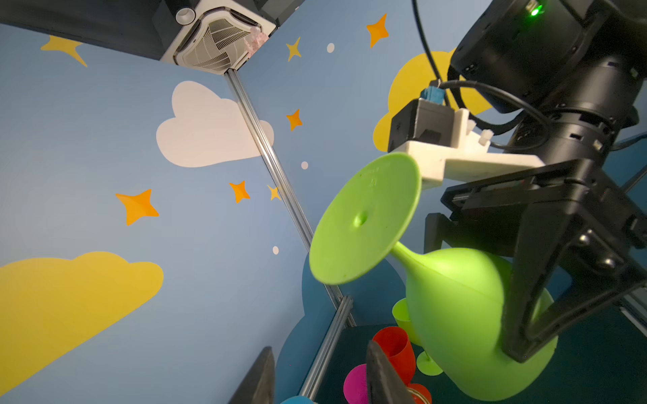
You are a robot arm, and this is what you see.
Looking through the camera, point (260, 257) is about 634 mm away.
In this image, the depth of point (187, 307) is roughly 446 mm.
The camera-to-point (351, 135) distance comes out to 660 mm.
